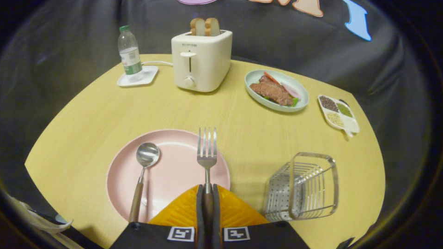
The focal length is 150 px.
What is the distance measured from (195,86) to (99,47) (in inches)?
29.44

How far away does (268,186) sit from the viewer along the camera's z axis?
23.0 centimetres

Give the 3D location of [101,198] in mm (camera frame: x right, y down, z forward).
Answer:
(-232, 166, 189)

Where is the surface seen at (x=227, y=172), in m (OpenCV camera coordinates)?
(0.010, 0.087, 0.228)

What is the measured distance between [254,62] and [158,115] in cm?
55.2

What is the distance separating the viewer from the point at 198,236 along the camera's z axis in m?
0.060

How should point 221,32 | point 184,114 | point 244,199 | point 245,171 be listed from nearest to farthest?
point 244,199 < point 245,171 < point 184,114 < point 221,32

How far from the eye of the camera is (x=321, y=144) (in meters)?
0.316

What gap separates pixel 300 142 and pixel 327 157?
0.146 metres

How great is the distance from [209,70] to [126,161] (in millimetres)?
298

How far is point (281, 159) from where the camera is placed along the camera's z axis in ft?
0.935

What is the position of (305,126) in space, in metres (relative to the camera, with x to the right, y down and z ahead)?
(0.221, 0.004, 0.354)

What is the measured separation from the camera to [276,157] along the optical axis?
287mm

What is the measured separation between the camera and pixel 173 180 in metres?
0.234

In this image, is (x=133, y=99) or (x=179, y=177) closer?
(x=179, y=177)

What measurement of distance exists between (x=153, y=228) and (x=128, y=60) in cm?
49.9

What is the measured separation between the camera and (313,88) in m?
0.501

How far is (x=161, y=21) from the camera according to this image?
1.804 ft

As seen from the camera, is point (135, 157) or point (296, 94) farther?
point (296, 94)

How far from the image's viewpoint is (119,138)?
28.7cm

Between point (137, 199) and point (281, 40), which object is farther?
point (281, 40)

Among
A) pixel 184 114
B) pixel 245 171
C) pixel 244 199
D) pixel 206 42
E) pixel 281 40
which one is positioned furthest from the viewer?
pixel 281 40

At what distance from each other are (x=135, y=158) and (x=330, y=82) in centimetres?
86.2
